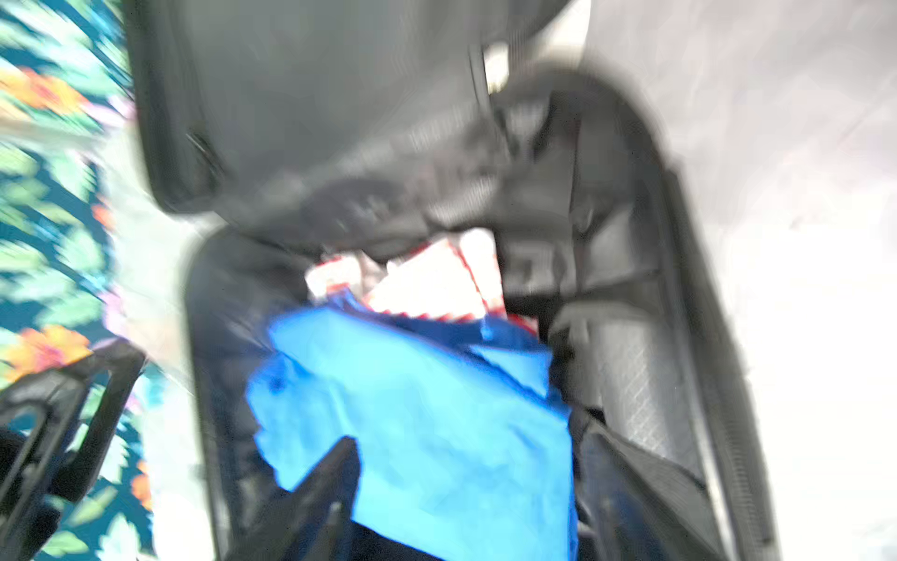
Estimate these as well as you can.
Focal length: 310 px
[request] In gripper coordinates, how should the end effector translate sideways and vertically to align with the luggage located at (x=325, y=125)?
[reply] Go 10.0 cm left and 7.4 cm up.
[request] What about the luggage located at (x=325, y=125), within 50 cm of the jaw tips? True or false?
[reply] True.
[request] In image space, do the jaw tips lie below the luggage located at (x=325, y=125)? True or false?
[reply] True.
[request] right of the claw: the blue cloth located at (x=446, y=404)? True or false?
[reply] False.
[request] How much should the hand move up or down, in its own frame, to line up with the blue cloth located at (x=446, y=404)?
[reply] The gripper should go 7.4 cm down.
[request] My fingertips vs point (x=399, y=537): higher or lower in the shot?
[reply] The fingertips are higher in the shot.
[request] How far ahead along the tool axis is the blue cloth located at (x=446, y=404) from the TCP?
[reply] I'd say 8.3 cm.
